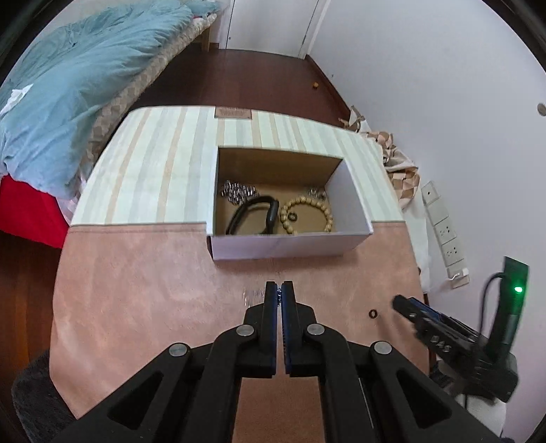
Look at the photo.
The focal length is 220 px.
Less than 260cm between the lens and the point at (199, 80)? Write 1 for yes and 0 for no.

1

Less than 53cm between the lens and the point at (194, 123)? Write 1 for yes and 0 for no.

1

Less than 57cm between the lens and the point at (409, 272)? Write 1 for yes and 0 for no.

1

Less than 60cm between the lens and the point at (242, 234)? Write 1 for yes and 0 for no.

1

Less than 100cm between the lens and the point at (435, 247)? Write 1 for yes and 0 for no.

1

Less than 54cm between the lens and the point at (365, 127)? Write 1 for yes and 0 for no.

0

Need depth of the point at (363, 90) from the camera. Use centimeters. A rough figure will do. Number only.

111

